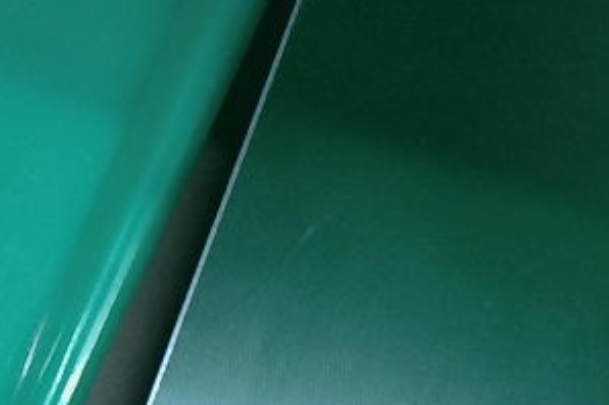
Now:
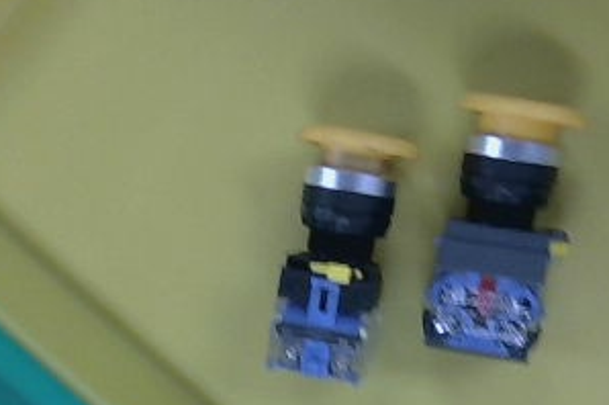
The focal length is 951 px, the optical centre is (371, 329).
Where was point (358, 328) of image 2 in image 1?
out of view
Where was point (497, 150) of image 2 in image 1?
out of view
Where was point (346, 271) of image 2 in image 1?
out of view
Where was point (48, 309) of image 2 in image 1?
out of view
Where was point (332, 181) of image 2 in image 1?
out of view
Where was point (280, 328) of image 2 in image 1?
out of view
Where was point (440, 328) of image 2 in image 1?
out of view
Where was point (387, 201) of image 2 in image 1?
out of view
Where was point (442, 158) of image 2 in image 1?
out of view
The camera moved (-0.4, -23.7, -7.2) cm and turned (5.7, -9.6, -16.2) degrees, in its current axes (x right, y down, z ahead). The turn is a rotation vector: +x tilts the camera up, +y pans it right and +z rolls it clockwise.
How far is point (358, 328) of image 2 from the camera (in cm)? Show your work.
Match in image 1: out of view, so can't triangulate
Depth ≈ 28.1 cm
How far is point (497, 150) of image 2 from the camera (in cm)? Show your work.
Match in image 1: out of view, so can't triangulate
Depth ≈ 27.0 cm
